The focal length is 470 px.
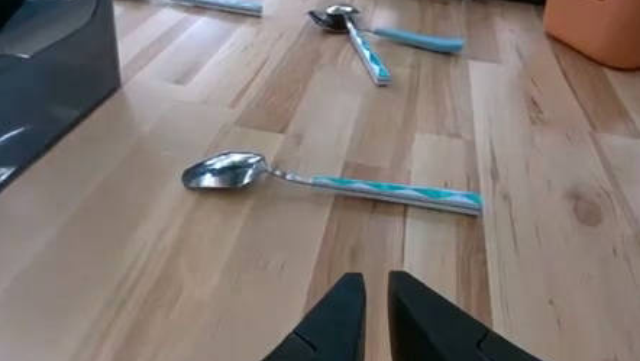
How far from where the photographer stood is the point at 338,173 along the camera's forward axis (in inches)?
11.65

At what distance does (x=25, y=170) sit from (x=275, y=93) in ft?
0.579

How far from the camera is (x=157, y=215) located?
256mm

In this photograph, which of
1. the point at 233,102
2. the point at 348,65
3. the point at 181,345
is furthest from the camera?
the point at 348,65

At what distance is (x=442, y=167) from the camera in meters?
0.306

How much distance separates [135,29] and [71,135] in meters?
0.178

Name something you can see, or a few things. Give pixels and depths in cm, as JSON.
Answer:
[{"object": "blue patterned handle", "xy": [343, 186], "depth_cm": 27.5}]

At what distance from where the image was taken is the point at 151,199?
0.267 metres

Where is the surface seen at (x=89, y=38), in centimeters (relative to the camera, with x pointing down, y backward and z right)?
(-9.1, -31.3, -14.9)

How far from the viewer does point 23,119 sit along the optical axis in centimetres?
27.0

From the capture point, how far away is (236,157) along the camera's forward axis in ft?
0.939

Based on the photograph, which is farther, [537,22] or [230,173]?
[537,22]

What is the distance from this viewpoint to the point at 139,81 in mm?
374

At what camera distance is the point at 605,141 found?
13.56 inches

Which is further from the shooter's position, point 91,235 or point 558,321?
point 91,235

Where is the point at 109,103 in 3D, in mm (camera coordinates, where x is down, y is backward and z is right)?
(-54, -345, -151)

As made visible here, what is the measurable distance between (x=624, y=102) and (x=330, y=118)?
0.855 ft

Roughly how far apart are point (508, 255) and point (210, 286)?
6.13 inches
